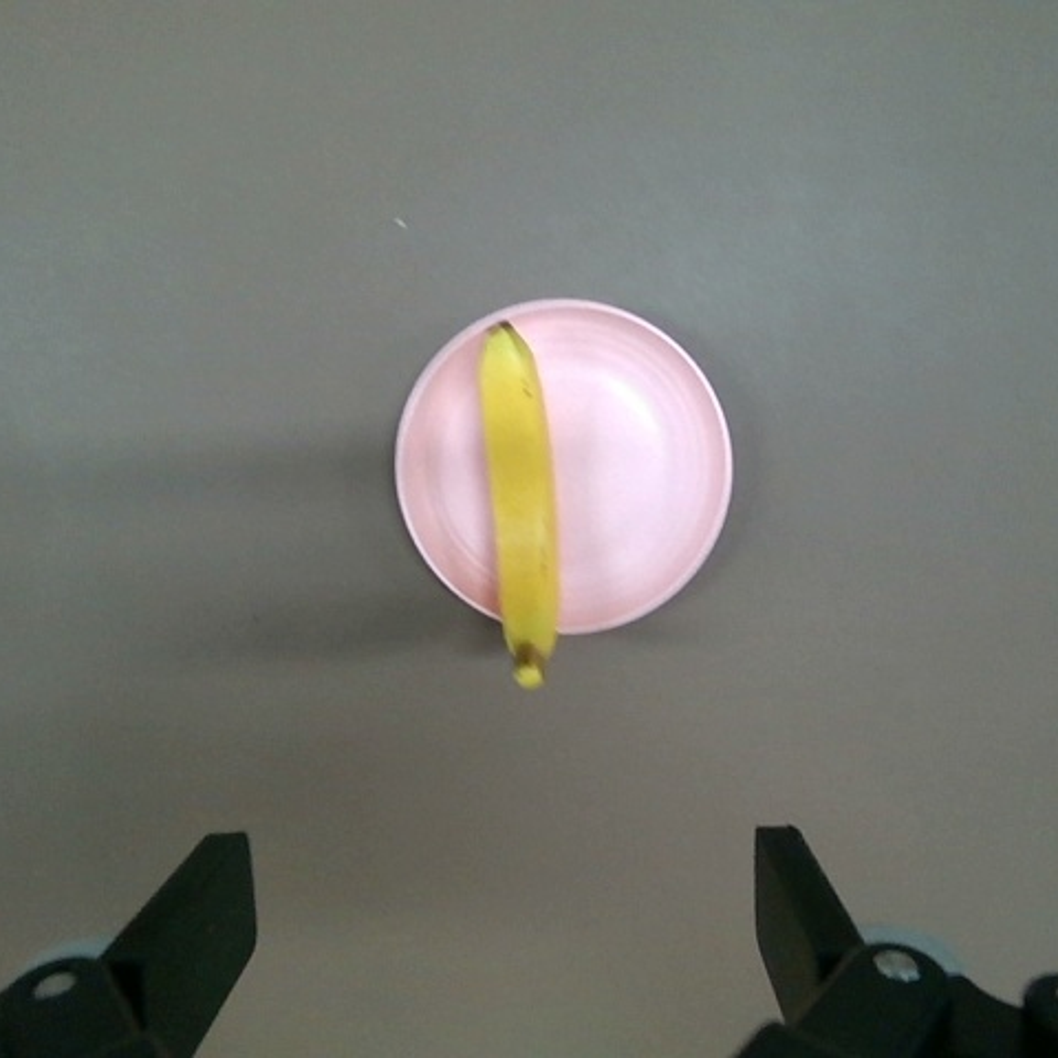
### Can you estimate how long the banana at <521, 512> is?
Approx. 204 millimeters.

### How far away from the viewer does the banana at <521, 512> sit?
Approx. 477 millimeters.

### How much distance separates the camera from the plate at <631, 463>?
Approx. 511 millimeters.

### To pick up the banana at <521, 512>, how wide is it across?
Approx. 35 millimeters.

